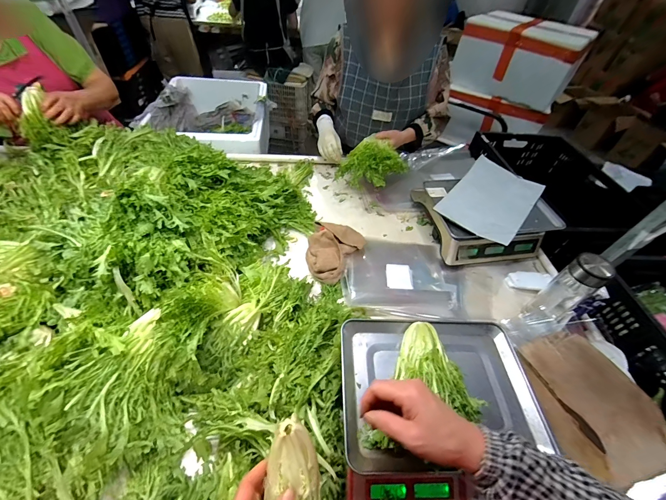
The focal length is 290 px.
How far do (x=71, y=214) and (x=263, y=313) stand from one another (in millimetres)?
478

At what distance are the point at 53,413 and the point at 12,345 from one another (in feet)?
0.616

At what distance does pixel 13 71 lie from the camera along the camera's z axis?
0.913 metres

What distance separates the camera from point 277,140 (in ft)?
8.219

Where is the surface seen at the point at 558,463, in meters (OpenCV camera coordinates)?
(0.238, 0.225, 0.308)

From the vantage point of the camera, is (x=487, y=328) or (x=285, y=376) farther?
(x=487, y=328)

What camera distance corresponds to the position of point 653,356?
65.3 cm

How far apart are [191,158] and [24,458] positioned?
23.89 inches

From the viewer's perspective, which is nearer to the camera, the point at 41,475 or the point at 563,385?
the point at 41,475

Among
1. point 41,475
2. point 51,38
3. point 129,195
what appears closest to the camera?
point 41,475

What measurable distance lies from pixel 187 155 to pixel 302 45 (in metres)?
2.209

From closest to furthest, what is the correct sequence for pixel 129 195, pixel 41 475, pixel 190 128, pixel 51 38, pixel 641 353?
pixel 41 475
pixel 129 195
pixel 641 353
pixel 51 38
pixel 190 128

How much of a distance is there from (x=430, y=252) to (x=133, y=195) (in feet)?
2.424

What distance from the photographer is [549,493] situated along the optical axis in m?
0.283

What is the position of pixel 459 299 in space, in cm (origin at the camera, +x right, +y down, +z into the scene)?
(32.3, 12.6, 74.3)

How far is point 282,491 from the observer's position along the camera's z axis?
12.96 inches

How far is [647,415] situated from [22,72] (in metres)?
1.817

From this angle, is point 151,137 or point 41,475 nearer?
point 41,475

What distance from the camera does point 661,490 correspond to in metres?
0.476

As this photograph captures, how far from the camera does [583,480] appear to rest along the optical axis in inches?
11.69

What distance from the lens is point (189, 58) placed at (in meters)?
2.215

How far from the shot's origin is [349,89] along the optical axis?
960 mm

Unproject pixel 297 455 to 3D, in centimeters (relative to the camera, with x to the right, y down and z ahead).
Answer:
(-4.2, 23.9, 33.9)
